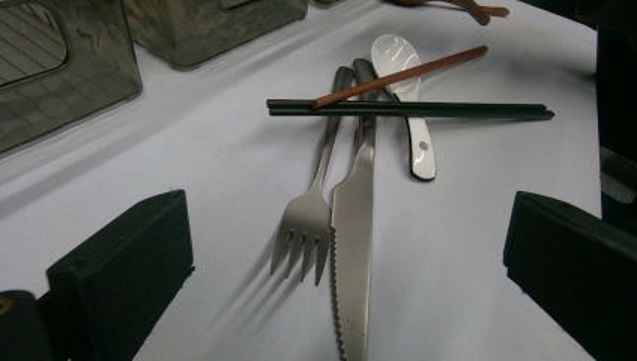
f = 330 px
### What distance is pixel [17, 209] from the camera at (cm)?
The camera is 13.6 cm from pixel [17, 209].

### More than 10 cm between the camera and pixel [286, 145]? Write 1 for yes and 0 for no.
1

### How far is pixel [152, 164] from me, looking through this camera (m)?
Roughly 0.164 m.

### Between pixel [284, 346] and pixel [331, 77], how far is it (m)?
Approximately 0.188 m.

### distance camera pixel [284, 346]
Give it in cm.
The camera is 12.1 cm from pixel [284, 346].

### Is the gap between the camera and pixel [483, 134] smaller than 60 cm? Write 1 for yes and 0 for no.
1

